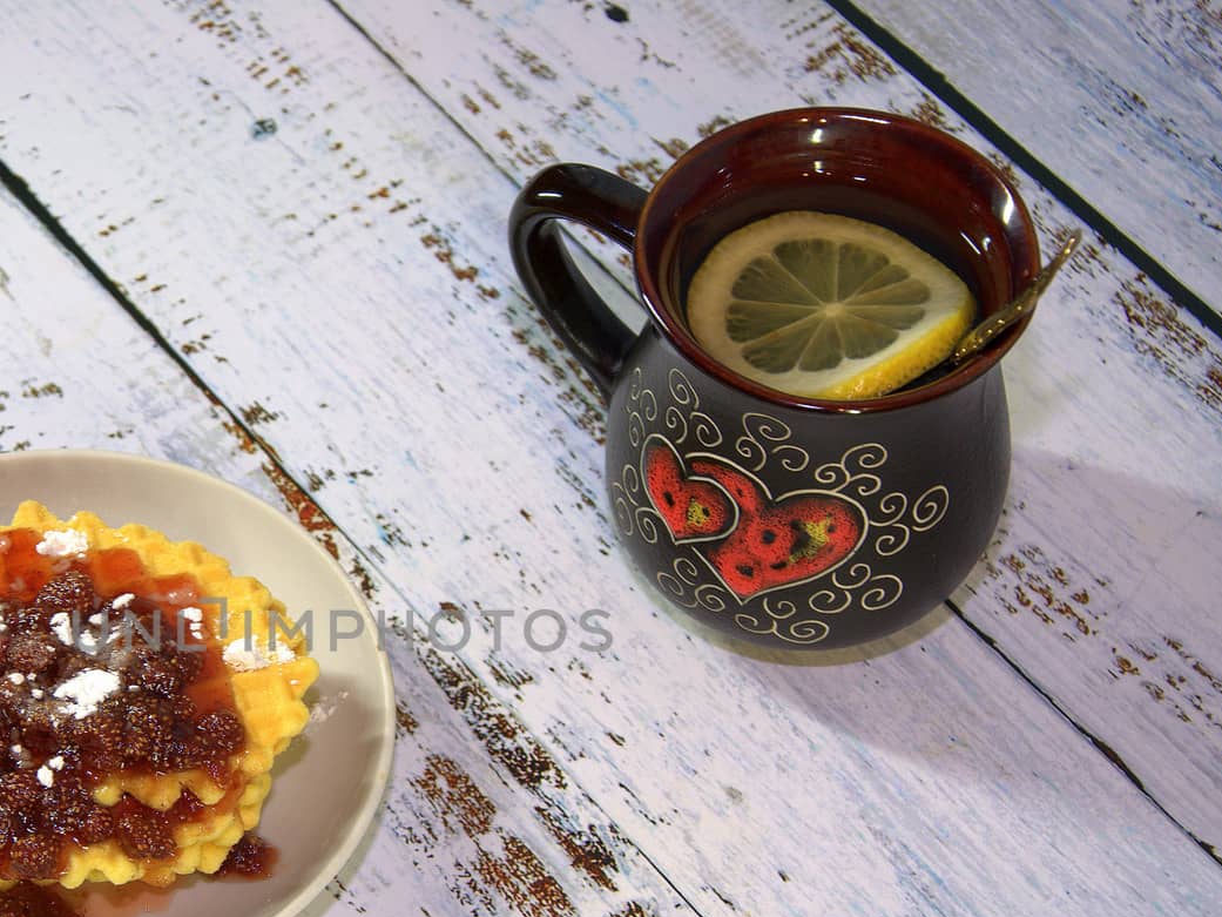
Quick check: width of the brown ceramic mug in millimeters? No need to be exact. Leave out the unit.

90

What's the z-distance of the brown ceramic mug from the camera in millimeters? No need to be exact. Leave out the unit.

469

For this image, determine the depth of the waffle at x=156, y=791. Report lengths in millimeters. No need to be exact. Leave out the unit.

485

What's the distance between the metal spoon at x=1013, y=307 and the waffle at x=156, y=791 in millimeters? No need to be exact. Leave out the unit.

198

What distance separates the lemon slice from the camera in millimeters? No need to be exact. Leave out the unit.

482

